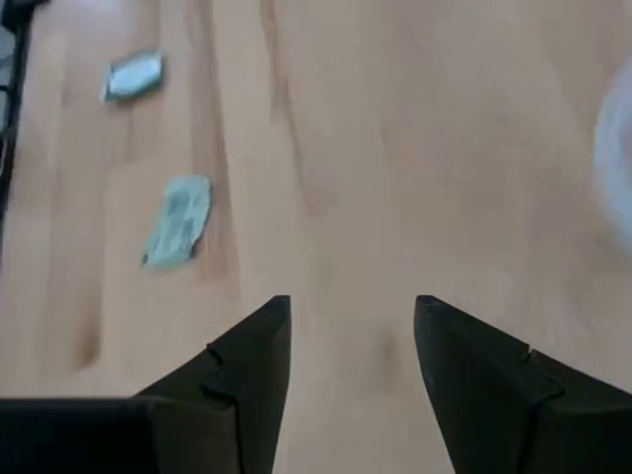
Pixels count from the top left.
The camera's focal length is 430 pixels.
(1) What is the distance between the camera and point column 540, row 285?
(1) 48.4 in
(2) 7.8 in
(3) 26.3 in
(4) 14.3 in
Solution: (2) 7.8 in
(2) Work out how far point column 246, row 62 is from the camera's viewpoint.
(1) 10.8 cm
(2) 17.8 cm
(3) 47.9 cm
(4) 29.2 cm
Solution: (4) 29.2 cm
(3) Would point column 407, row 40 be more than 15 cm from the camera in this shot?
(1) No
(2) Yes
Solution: (2) Yes
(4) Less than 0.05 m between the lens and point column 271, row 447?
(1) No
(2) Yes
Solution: (1) No
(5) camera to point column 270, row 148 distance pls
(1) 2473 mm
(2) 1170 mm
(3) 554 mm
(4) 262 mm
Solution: (4) 262 mm
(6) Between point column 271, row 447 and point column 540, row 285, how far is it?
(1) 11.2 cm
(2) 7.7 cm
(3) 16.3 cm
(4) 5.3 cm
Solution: (3) 16.3 cm
